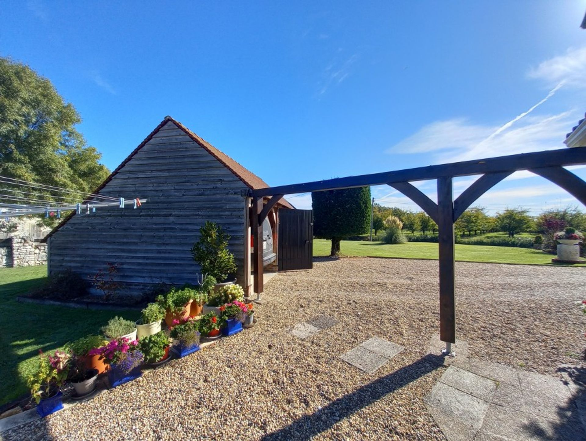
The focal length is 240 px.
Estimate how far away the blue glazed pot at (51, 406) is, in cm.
264.3
